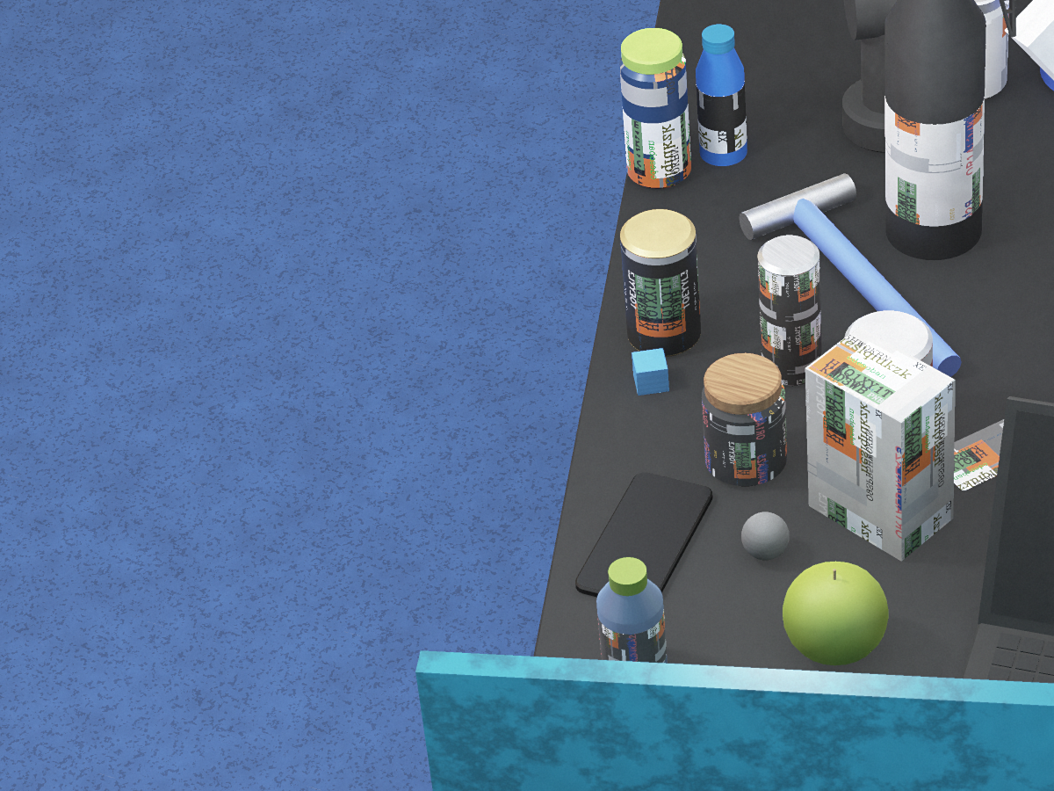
Q: Give me the depth of the ball near [765, 536].
A: 2.68 m
Q: Looking at this photo, what's the depth of the hammer near [839, 249]?
A: 2.96 m
Q: how much further is pixel [416, 440] than the can near [660, 281] from the cam
A: 0.97 m
Q: please estimate depth for pixel [838, 605]
A: 2.56 m
Q: Which one is more in the foreground, pixel [800, 629] or pixel [314, 275]?
A: Pixel [800, 629]
Q: In this picture, how far from the camera is the box near [880, 442]?
A: 2.62 m
